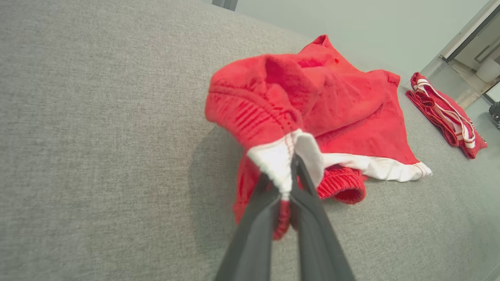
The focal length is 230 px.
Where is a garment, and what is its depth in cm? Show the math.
Pixel: (442, 111)
Edges: (412, 77), (477, 150)
Apparent size = √((477 − 412)² + (150 − 77)²) = 98 px
True size ≈ 17.5 cm
Distance = focal length × true size ÷ apparent size = 230 × 17.5 ÷ 98 = 41.1 cm
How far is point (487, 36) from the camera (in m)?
3.248
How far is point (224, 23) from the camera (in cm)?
28.8
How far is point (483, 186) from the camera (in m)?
0.353
